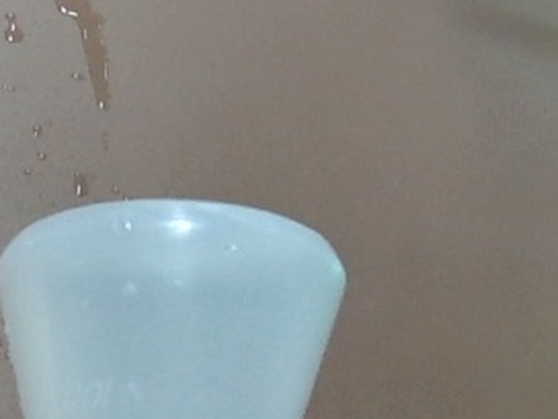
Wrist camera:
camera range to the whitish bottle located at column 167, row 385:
5.3 inches
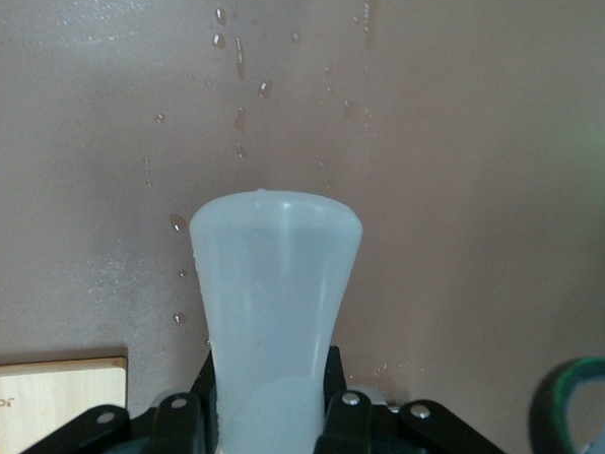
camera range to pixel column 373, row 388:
19.6 inches
